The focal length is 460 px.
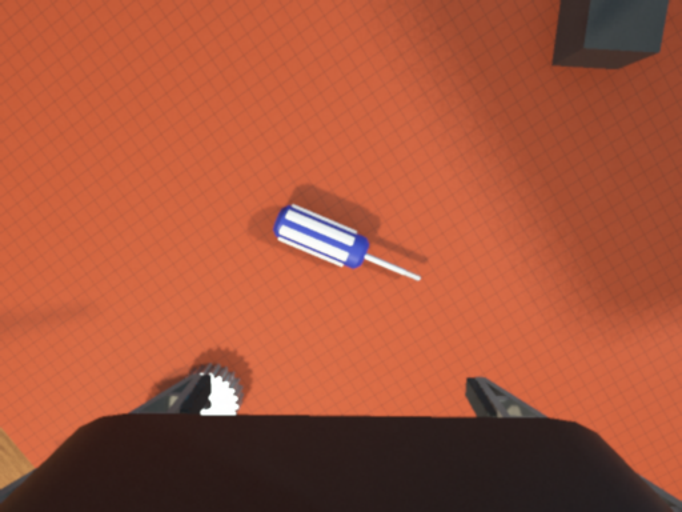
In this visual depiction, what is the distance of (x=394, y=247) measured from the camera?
287 millimetres

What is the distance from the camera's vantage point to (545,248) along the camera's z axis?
284mm

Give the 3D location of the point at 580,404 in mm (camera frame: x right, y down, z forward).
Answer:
(158, 98, 302)

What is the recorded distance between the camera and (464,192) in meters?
0.280

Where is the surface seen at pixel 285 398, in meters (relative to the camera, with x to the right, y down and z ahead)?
(-0.037, 0.095, 0.307)

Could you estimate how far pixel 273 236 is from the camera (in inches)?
11.34

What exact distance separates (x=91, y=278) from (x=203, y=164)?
10.5 cm

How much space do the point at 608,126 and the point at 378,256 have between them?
156mm

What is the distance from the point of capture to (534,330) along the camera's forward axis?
29.4cm

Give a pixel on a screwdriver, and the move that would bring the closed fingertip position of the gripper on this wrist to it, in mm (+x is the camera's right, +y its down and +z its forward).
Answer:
[327, 239], offset (-8, -43, 146)

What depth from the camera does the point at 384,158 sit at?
27.8cm

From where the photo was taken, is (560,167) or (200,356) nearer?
(560,167)

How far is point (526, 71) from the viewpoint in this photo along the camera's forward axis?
10.49 inches

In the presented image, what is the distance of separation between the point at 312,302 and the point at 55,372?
0.596ft

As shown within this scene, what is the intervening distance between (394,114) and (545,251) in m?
0.126

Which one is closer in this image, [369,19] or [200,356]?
[369,19]

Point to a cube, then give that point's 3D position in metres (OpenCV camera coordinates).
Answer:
[608,32], at (0.132, -0.111, 0.227)

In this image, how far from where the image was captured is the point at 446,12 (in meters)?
0.262
